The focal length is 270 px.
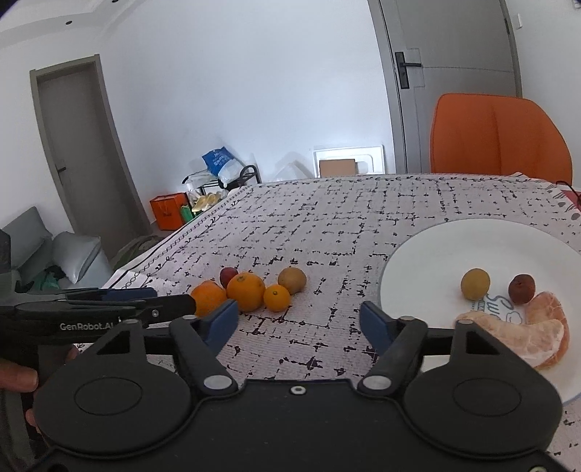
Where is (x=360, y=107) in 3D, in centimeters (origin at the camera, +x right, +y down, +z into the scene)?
(38.3, -81.8, 150.2)

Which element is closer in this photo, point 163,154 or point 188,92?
point 188,92

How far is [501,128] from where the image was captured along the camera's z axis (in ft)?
1.837

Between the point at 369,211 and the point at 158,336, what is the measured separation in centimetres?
33.3

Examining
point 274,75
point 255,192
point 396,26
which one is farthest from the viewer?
point 274,75

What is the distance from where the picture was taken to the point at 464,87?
3.851ft

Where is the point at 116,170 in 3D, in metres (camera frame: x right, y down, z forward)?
(-1.809, -0.686, 2.186)

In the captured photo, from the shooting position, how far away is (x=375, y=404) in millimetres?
49

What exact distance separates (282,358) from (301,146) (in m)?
1.750

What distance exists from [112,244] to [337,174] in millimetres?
2204

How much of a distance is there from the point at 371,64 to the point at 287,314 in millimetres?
1616

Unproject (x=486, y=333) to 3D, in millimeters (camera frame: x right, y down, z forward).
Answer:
(63, 32, 71)

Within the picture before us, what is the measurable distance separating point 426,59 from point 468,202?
1392 millimetres

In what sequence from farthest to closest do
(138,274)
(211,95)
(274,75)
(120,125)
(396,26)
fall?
(120,125), (211,95), (274,75), (396,26), (138,274)

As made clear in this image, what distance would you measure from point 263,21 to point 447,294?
192.2cm

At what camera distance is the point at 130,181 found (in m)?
2.324

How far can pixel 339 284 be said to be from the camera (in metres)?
0.256

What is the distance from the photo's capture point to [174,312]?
18.1 centimetres

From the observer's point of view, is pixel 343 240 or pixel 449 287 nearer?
pixel 449 287

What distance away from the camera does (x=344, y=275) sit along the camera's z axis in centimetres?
26.7

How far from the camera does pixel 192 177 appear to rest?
192.8 cm

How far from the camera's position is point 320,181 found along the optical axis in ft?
1.767

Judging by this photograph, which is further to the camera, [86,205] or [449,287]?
[86,205]
